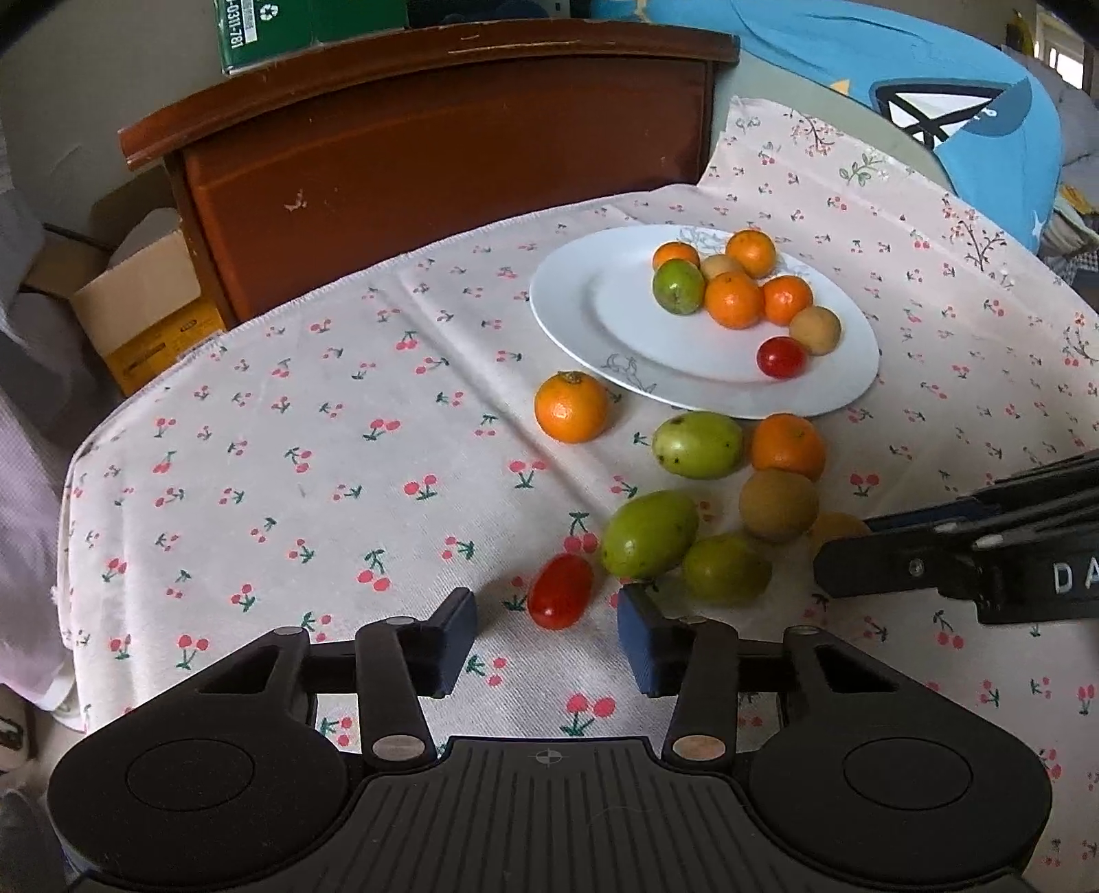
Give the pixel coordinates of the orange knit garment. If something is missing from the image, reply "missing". missing
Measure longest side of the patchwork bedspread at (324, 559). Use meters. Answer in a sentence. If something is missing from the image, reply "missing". missing
Depth reading at the small red tomato at (560, 591) in meters? Tell me briefly. If something is missing from the image, reply "missing". About 0.158 metres from the camera.
